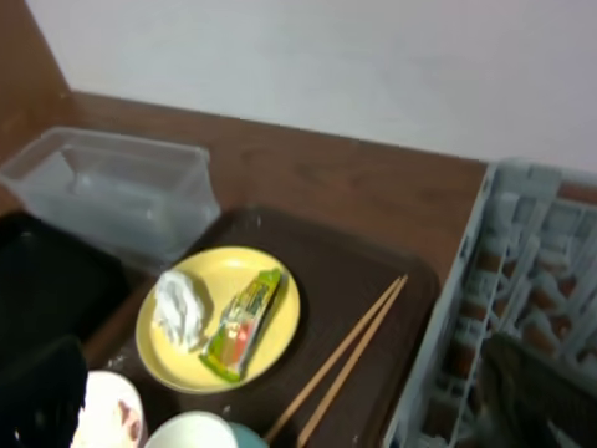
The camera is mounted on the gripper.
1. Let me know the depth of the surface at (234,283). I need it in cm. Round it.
It's 49 cm away.
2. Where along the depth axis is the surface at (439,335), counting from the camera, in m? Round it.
0.32 m, roughly.
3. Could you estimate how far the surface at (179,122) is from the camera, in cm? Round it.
Estimated at 80 cm.
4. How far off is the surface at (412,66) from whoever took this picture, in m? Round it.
0.57 m or so.
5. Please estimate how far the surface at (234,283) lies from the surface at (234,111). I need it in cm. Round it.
Best guess: 41 cm.
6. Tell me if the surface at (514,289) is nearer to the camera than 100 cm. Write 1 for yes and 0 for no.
1
